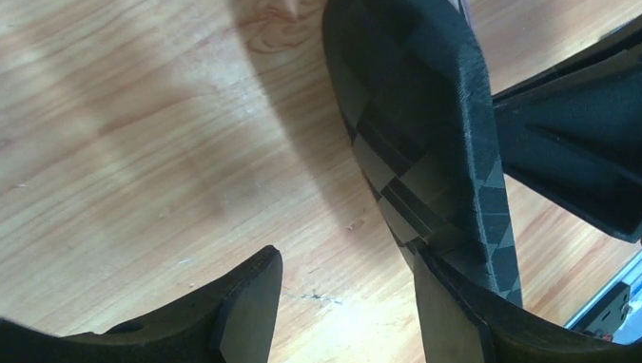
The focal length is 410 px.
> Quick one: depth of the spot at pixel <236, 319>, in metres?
It's roughly 0.092 metres from the lens.
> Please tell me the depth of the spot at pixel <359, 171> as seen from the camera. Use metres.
0.193 metres or so.
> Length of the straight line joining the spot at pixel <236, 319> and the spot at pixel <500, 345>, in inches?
About 2.2 inches.
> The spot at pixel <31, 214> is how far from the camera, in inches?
I'd say 5.3 inches.
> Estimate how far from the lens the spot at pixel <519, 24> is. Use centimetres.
Its depth is about 21.2 centimetres.
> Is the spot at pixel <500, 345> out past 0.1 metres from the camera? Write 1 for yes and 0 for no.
0
